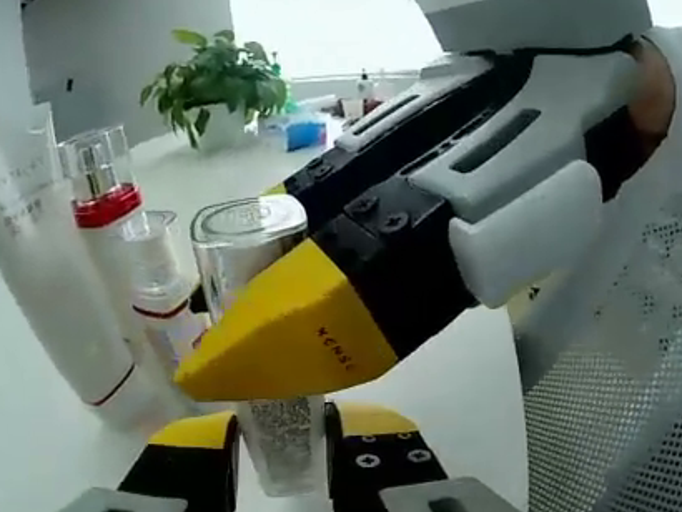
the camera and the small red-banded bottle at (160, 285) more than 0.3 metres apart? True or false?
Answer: False.
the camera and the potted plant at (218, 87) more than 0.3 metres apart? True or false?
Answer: True.
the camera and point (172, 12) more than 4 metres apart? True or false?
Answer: False.
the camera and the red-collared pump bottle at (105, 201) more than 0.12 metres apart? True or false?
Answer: True.
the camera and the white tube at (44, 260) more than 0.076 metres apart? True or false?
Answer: True.
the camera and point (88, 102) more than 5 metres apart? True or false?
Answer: False.
